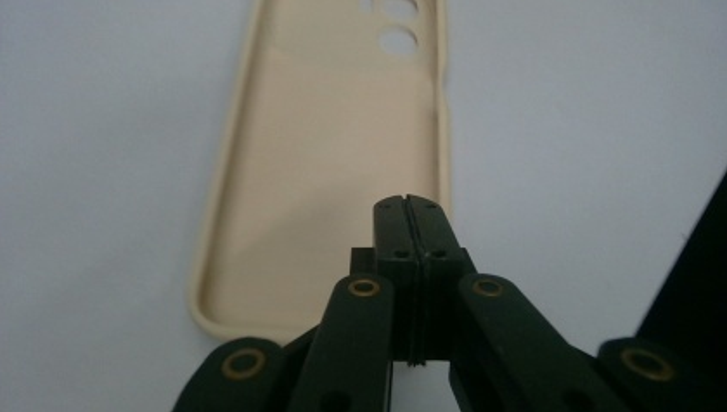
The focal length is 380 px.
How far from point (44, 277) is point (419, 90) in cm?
15.1

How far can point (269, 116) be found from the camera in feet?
0.49

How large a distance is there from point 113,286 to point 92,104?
72 millimetres

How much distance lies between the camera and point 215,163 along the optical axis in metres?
0.14

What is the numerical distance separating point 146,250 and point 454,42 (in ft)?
0.51

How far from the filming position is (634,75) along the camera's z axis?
180 millimetres

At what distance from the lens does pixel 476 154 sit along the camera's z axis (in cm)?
15.3

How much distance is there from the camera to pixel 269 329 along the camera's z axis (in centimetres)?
10.9

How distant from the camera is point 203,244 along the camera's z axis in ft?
0.42

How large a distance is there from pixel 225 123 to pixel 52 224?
0.217 ft

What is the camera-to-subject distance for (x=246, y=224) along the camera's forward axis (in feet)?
0.43

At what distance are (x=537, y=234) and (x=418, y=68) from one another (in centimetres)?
8.7

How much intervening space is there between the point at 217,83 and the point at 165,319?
92 millimetres

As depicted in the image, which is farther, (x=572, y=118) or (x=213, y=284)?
(x=572, y=118)

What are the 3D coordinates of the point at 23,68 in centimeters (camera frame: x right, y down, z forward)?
(-13.1, -5.3, 14.5)

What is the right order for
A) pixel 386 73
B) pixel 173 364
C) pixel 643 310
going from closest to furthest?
pixel 173 364, pixel 643 310, pixel 386 73

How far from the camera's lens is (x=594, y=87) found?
174 mm

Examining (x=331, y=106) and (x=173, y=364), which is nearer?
(x=173, y=364)

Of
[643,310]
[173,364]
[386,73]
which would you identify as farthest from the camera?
[386,73]

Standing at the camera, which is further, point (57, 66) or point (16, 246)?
point (57, 66)

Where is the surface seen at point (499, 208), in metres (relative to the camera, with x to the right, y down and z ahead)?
(0.052, 0.001, 0.145)

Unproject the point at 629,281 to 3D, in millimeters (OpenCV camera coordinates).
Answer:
(99, 28, 138)

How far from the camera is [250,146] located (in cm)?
14.3
